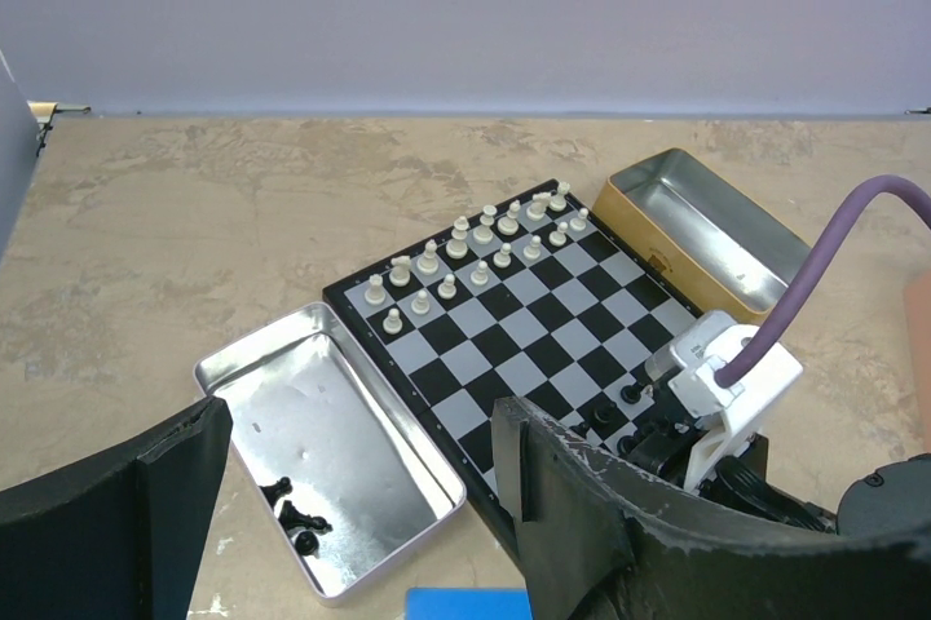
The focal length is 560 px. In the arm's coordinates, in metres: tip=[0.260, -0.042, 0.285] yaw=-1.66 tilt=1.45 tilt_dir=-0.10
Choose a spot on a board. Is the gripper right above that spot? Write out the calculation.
Board: pixel (547, 336)
Where the gripper would land: (358, 579)
Error right in the picture ≈ 0.153 m
Error up in the picture ≈ 0.195 m
Picture right, in the arm's axes = (cos(yaw), sin(yaw)) = (cos(-1.66), sin(-1.66)) = (-0.089, -0.996)
Picture up, in the arm's axes = (-sin(yaw), cos(yaw)) = (0.996, -0.089)
Move = error right × picture right + error up × picture up = 0.153 × (-0.089, -0.996) + 0.195 × (0.996, -0.089) = (0.181, -0.170) m
Goal = tip + move = (0.260, -0.042) + (0.181, -0.170) = (0.441, -0.212) m
Length of the move = √(0.181² + (-0.170)²) = 0.248 m
Lined up (within 0.02 m)? 0.248 ≥ 0.02, so no
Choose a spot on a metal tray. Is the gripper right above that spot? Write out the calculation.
Metal tray: pixel (326, 426)
Where the gripper would land: (358, 579)
Error right in the picture ≈ -0.029 m
Error up in the picture ≈ 0.115 m
Picture right, in the arm's axes = (cos(yaw), sin(yaw)) = (cos(-1.66), sin(-1.66)) = (-0.089, -0.996)
Picture up, in the arm's axes = (-sin(yaw), cos(yaw)) = (0.996, -0.089)
Move = error right × picture right + error up × picture up = -0.029 × (-0.089, -0.996) + 0.115 × (0.996, -0.089) = (0.117, 0.019) m
Goal = tip + move = (0.260, -0.042) + (0.117, 0.019) = (0.377, -0.023) m
Length of the move = √(0.117² + 0.019²) = 0.119 m
Lined up (within 0.02 m)? 0.119 ≥ 0.02, so no
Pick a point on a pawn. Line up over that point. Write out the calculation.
Pawn: pixel (501, 258)
Where the gripper would land: (358, 579)
Error right in the picture ≈ 0.119 m
Error up in the picture ≈ 0.274 m
Picture right, in the arm's axes = (cos(yaw), sin(yaw)) = (cos(-1.66), sin(-1.66)) = (-0.089, -0.996)
Picture up, in the arm's axes = (-sin(yaw), cos(yaw)) = (0.996, -0.089)
Move = error right × picture right + error up × picture up = 0.119 × (-0.089, -0.996) + 0.274 × (0.996, -0.089) = (0.262, -0.143) m
Goal = tip + move = (0.260, -0.042) + (0.262, -0.143) = (0.522, -0.185) m
Length of the move = √(0.262² + (-0.143)²) = 0.298 m
Lined up before the move (within 0.02 m)? 0.298 ≥ 0.02, so no
